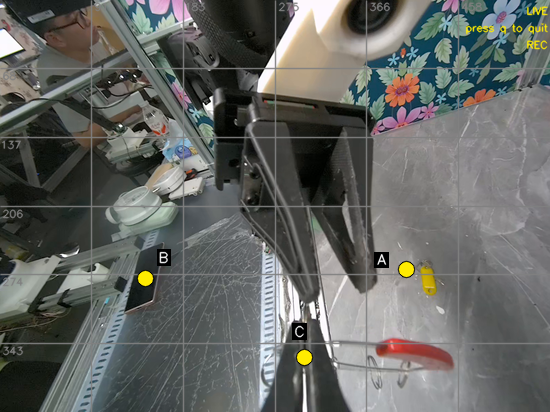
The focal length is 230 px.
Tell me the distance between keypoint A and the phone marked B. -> 60.6 centimeters
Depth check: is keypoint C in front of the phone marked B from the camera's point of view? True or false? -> True
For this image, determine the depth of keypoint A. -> Depth: 41.6 centimeters.
